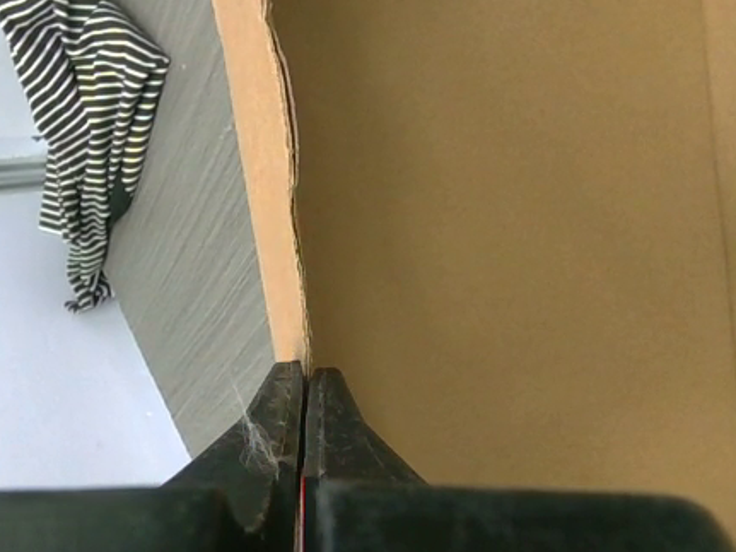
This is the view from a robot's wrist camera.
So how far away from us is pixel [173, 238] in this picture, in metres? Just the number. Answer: 0.558
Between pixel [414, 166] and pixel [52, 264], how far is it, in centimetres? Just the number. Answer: 62.5
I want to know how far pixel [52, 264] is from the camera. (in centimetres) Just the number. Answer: 71.6
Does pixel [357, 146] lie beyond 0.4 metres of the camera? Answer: no
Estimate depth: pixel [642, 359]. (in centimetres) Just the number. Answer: 26.3
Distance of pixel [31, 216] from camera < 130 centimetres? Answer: yes
